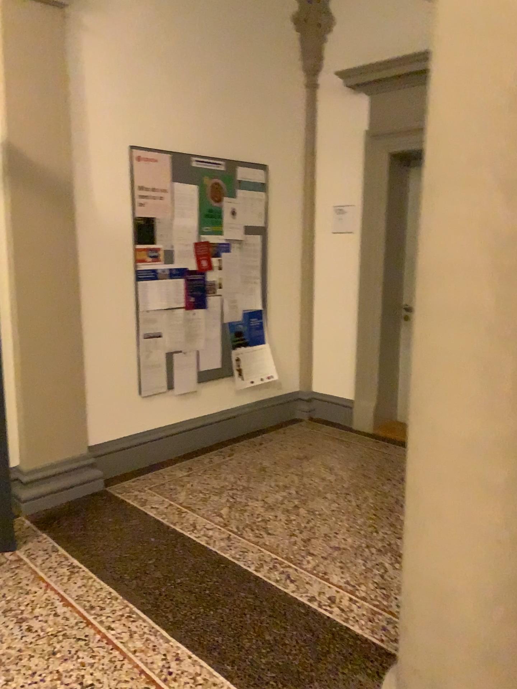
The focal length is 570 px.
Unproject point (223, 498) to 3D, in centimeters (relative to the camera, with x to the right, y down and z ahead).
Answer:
(-20, 95, 338)

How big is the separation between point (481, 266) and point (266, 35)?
12.4 feet

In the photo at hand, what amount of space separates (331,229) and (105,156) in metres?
1.95

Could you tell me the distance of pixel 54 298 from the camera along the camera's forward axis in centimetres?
331

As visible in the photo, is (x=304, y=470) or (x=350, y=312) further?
(x=350, y=312)

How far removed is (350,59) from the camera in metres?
4.34

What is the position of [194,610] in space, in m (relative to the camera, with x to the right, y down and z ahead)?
(-0.26, 1.12, 2.35)

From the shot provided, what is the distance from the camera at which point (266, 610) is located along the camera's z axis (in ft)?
7.71

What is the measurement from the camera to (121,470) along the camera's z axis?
3.74 metres

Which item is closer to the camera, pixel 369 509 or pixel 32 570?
pixel 32 570

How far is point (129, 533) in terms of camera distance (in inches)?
117

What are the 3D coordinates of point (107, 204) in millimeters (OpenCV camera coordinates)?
(-934, -826, 3574)

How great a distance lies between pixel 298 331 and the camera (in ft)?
16.1

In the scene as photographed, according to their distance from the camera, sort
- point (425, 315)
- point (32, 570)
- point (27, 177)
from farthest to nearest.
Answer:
point (27, 177)
point (32, 570)
point (425, 315)

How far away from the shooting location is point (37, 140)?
312cm

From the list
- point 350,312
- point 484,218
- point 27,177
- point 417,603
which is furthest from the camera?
point 350,312

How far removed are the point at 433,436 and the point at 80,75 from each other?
9.85 ft

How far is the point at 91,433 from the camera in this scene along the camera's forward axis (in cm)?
363

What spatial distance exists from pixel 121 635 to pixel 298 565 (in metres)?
0.87

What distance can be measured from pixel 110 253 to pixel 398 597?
2.75 m

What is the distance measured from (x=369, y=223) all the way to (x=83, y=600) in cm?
322

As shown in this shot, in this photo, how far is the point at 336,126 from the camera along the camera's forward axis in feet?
14.9

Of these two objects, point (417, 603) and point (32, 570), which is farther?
point (32, 570)
